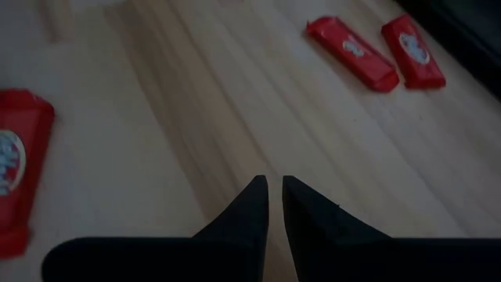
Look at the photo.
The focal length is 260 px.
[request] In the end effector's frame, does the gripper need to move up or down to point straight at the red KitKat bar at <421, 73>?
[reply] Move up.
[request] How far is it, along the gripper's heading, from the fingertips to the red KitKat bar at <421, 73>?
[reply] Around 5.0 in to go.
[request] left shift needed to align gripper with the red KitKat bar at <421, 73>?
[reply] Nope
